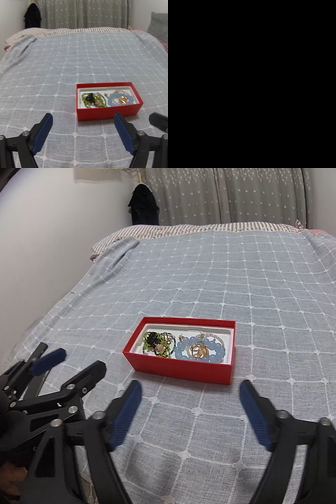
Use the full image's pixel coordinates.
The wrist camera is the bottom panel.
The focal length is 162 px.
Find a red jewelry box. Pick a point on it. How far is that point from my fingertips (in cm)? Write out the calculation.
Where the fingertips would meet: pixel (193, 384), depth ≈ 12.9 cm
Red jewelry box: pixel (179, 366), depth ≈ 23.8 cm
Ahead = object depth - fingertip depth = 23.8 - 12.9 = 10.9 cm
Right of the fingertips ≈ -2.0 cm
Down from the fingertips ≈ 0.3 cm
Straight-line distance = sqrt(ahead^2 + right^2 + down^2) = sqrt(10.9^2 + (-2.0)^2 + 0.3^2) = 11.1 cm
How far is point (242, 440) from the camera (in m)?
0.17
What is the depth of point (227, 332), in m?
0.28
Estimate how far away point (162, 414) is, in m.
0.22
